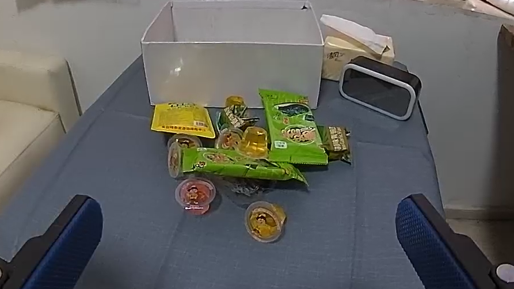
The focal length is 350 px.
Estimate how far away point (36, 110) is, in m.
1.017
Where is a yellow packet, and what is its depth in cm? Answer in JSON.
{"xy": [170, 117], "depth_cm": 50.9}
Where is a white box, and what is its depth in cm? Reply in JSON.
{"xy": [205, 50], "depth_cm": 53.6}
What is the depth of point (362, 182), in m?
0.451
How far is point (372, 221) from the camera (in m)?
0.396
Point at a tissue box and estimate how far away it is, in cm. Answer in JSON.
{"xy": [339, 50], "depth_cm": 62.7}
